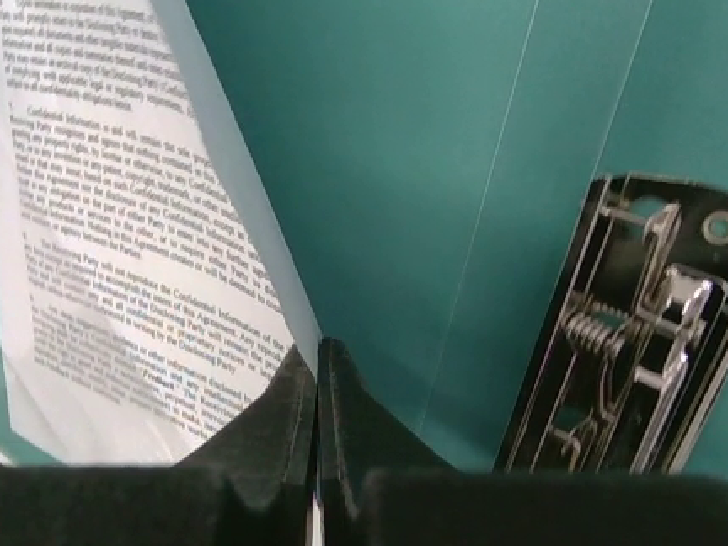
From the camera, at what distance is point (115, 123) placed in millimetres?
195

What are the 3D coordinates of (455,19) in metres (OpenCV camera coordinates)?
(0.019, -0.053, 0.139)

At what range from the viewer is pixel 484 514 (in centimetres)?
3.2

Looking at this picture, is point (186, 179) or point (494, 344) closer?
point (494, 344)

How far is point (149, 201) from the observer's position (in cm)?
19.5

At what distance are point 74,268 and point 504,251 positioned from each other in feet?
0.495

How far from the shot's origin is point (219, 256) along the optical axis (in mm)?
184

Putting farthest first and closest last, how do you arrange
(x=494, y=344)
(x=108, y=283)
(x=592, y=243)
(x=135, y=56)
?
1. (x=108, y=283)
2. (x=135, y=56)
3. (x=494, y=344)
4. (x=592, y=243)

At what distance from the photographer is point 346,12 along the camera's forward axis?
15.2 cm

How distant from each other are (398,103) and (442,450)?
8.6cm

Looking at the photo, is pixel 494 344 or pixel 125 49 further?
pixel 125 49

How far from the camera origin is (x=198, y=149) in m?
0.181

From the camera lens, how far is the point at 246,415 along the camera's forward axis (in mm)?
97

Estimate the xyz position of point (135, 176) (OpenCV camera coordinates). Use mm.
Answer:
(-69, -29, 195)

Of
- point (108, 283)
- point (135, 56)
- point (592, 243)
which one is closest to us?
point (592, 243)

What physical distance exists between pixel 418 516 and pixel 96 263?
0.204 metres

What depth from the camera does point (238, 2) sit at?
16.7 centimetres

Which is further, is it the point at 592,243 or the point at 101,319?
the point at 101,319

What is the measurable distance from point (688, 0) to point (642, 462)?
0.088 m

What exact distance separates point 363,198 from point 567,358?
60 millimetres

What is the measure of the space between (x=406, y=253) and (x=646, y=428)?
0.207 ft

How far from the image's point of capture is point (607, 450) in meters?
0.140

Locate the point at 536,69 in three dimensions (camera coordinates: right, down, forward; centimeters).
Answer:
(3.4, -4.0, 13.4)
